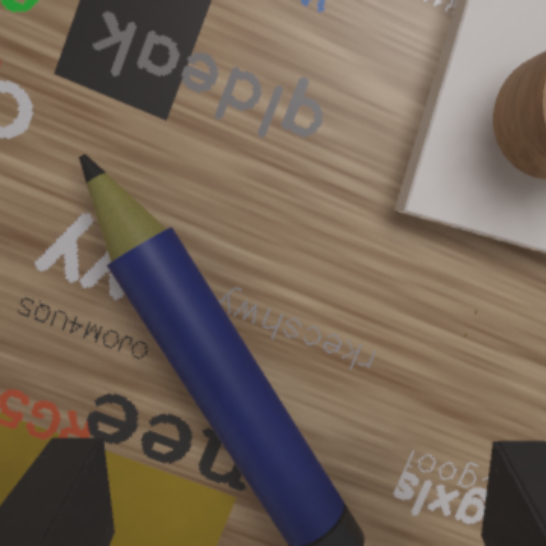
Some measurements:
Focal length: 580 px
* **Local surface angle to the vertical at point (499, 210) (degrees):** 90
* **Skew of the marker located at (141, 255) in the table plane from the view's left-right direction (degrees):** 59
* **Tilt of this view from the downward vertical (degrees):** 7
